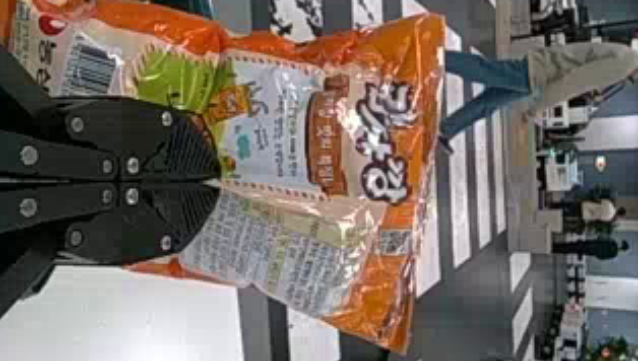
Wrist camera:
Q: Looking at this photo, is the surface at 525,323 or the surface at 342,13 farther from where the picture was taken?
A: The surface at 525,323
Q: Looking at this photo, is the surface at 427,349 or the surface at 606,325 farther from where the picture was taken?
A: The surface at 606,325
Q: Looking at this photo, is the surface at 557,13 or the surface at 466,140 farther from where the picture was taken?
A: The surface at 557,13
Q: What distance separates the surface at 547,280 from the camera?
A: 981 cm
